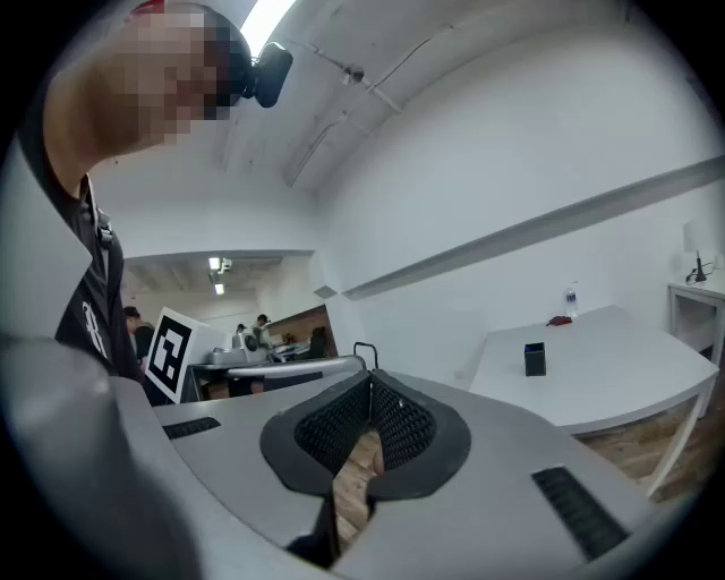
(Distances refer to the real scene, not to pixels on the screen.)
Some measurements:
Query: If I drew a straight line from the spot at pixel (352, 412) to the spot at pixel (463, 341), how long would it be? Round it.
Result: about 129 centimeters
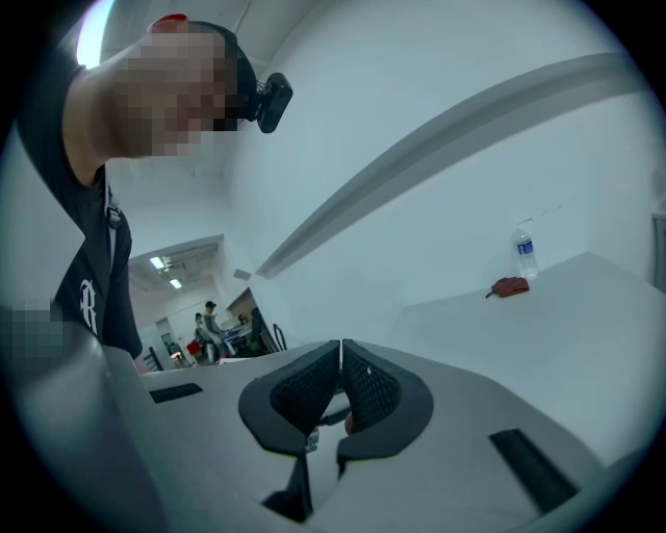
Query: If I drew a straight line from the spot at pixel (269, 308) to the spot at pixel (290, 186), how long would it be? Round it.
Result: about 119 centimeters
